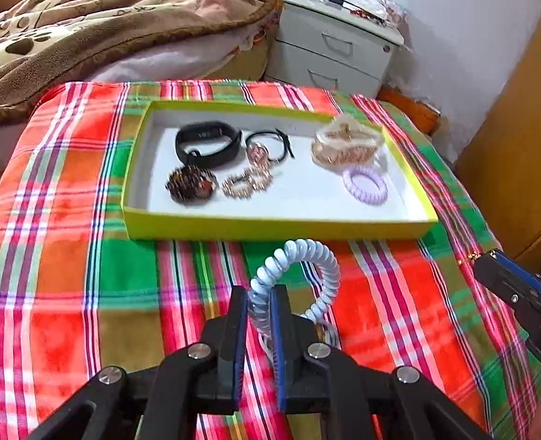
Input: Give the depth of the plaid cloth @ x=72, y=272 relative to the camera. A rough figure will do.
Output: The camera is 17 cm from the plaid cloth @ x=72, y=272.
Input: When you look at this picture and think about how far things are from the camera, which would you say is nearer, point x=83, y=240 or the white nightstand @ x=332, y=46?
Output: That's point x=83, y=240.
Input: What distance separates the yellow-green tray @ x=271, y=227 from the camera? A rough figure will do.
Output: The yellow-green tray @ x=271, y=227 sits about 21 cm away.
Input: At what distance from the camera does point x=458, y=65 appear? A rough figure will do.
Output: About 100 cm from the camera.
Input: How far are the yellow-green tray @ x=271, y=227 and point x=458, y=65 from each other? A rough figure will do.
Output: 138 cm
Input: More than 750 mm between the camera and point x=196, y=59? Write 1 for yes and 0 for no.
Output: 0
